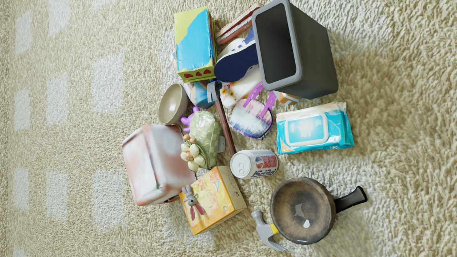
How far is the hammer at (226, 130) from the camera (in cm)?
97.8
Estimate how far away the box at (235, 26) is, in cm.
101.0
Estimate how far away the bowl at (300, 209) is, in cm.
81.2
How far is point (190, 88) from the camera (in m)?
1.07
